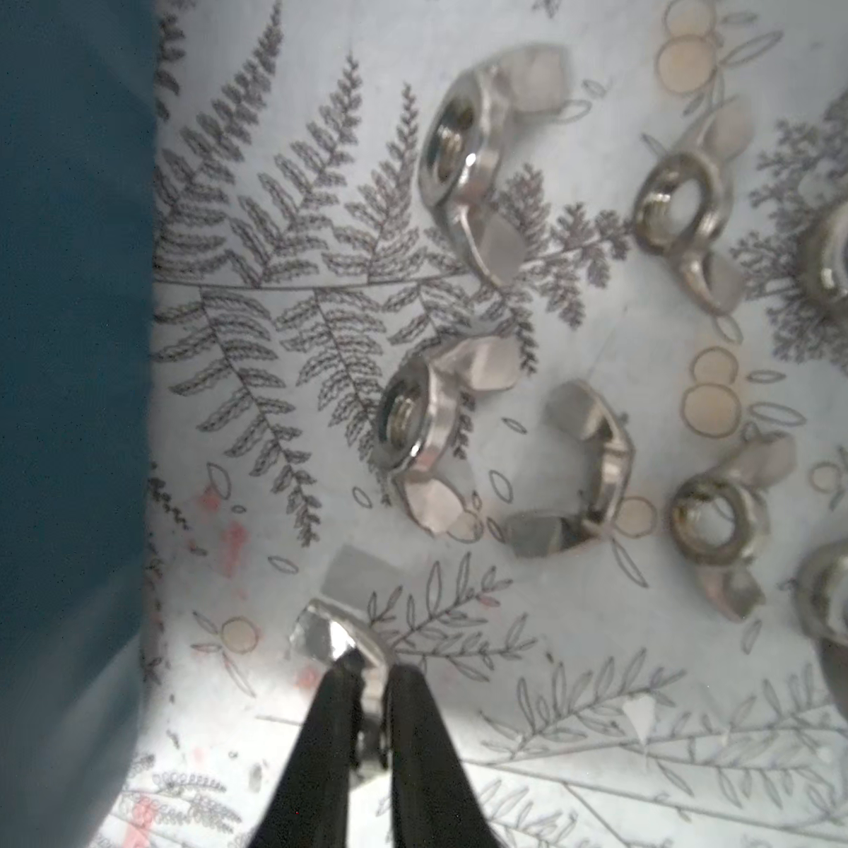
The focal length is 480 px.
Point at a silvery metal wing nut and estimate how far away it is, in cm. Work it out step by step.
Location: (488, 239)
Edge pixels: (459, 257), (514, 48)
Apparent size = sqrt((514 - 459)**2 + (257 - 48)**2) = 216 px
True size ~ 3.9 cm
Distance from the camera = focal length * true size / apparent size = 480 * 3.9 / 216 = 8.7 cm
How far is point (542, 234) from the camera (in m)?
0.092
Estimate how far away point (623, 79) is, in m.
0.088
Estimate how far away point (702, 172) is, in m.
0.077
